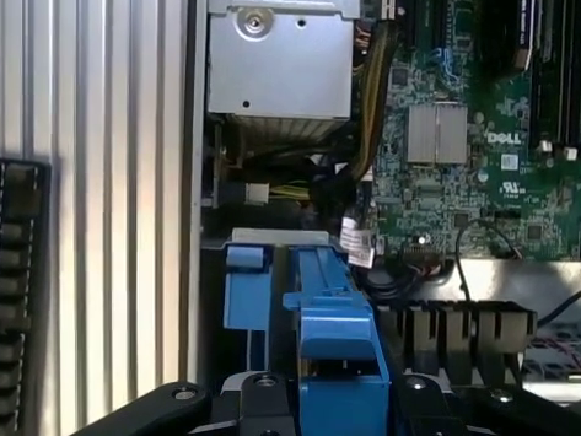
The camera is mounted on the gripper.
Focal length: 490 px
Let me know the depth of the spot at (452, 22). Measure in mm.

357 mm

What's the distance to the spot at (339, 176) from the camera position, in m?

0.295 m

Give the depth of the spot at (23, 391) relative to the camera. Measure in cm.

36.7 cm

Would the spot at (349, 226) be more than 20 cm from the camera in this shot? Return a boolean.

true

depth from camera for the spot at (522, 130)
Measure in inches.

14.4 in

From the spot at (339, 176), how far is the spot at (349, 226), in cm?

3.4 cm

